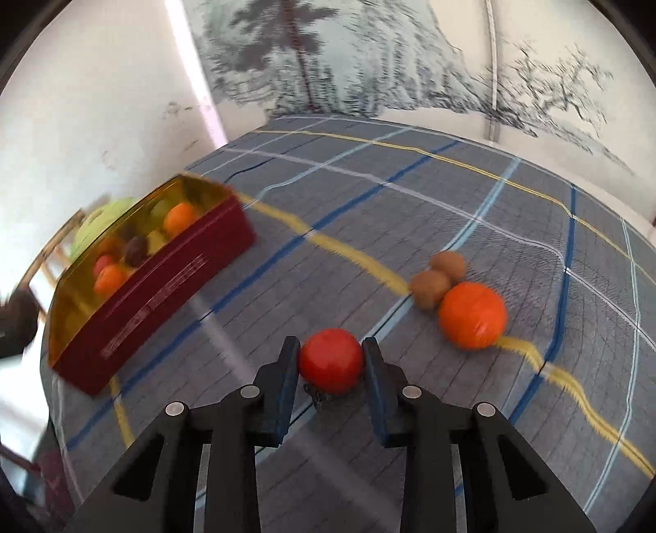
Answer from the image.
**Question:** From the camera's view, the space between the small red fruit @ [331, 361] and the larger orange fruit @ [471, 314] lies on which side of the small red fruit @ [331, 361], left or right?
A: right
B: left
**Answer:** A: right

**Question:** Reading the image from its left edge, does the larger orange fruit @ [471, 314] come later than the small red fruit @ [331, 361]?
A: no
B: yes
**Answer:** B: yes

